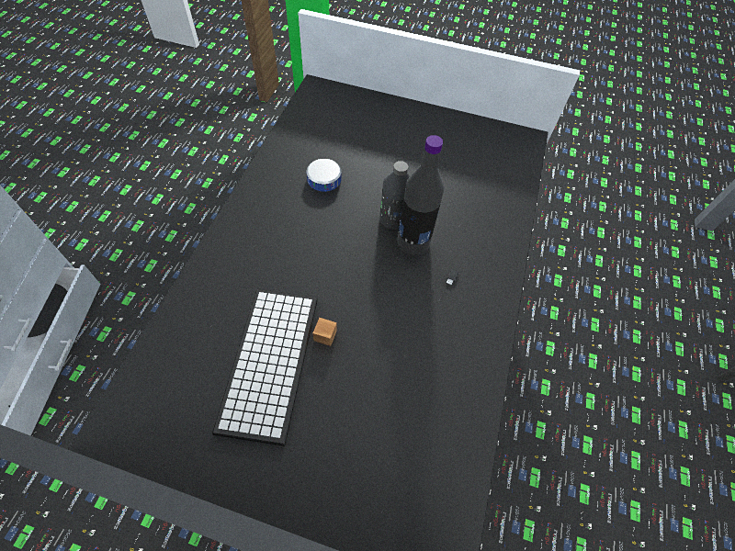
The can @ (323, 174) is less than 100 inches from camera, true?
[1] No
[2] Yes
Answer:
2
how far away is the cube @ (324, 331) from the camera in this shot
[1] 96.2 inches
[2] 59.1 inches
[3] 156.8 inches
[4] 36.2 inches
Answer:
4
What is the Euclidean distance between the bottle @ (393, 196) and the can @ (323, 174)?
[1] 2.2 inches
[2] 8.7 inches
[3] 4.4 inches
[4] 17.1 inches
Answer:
2
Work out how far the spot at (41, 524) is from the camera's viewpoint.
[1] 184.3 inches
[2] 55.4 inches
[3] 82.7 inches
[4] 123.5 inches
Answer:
2
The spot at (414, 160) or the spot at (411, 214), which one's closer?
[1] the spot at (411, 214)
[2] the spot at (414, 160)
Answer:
1
